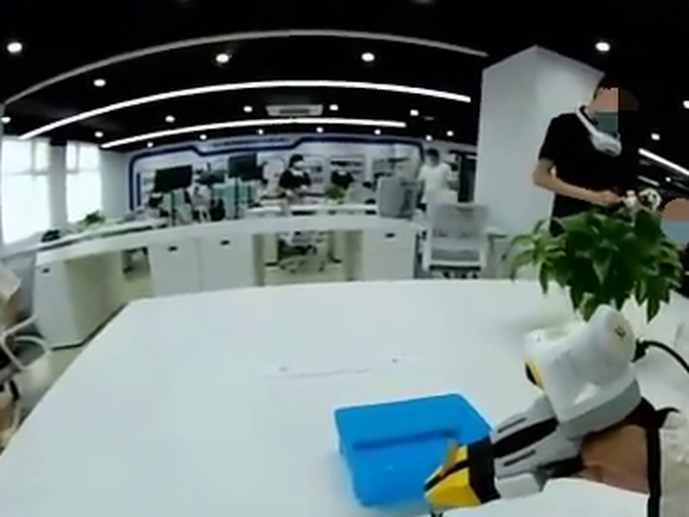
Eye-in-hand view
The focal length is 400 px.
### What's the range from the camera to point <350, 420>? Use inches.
17.0 in.

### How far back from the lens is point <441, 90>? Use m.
5.077 m.

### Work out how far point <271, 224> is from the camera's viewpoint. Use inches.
120.1 in.

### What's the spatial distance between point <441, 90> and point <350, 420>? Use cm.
546.5 cm.

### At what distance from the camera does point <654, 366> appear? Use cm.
63.7 cm.

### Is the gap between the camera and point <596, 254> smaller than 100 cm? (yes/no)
Yes.

